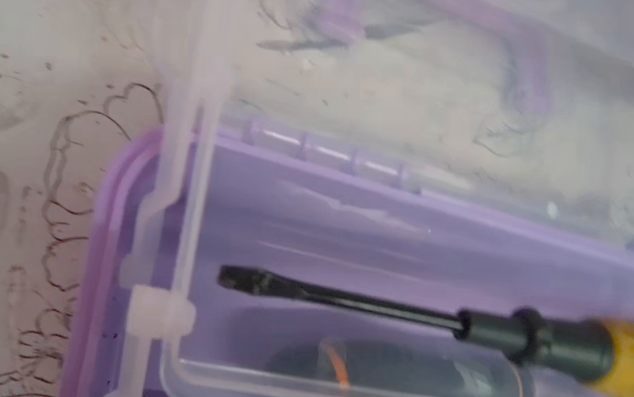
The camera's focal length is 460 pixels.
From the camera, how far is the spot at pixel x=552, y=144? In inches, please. 10.4 in
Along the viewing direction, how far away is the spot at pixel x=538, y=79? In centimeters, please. 26.9 cm
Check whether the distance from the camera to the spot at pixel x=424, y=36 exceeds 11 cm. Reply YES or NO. YES
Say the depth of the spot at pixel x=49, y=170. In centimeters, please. 16.5 cm
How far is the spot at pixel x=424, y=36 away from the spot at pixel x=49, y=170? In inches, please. 7.2 in
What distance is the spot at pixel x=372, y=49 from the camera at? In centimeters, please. 23.1 cm
